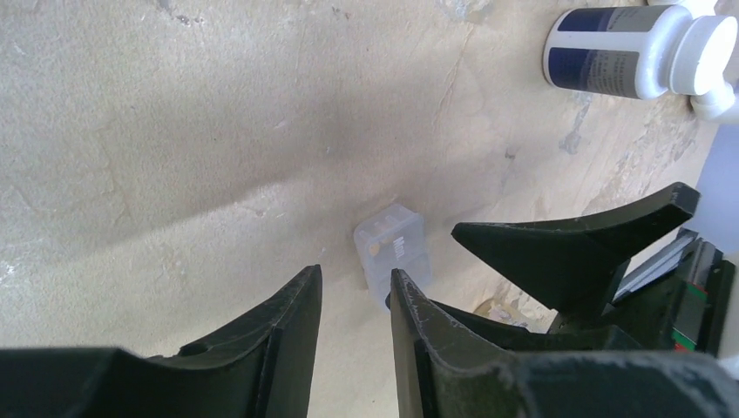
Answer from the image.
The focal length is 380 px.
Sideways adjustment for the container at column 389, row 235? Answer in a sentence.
Measured left/right from the fingertips, the container at column 389, row 235 sits 1.5 cm to the right.
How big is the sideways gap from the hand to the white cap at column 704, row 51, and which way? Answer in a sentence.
In the left-right direction, the white cap at column 704, row 51 is displaced from the claw by 17.4 cm to the right.
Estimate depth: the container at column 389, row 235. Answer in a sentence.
The container at column 389, row 235 appears at a camera distance of 20.9 cm.
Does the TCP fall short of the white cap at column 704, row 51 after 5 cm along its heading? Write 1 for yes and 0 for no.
1
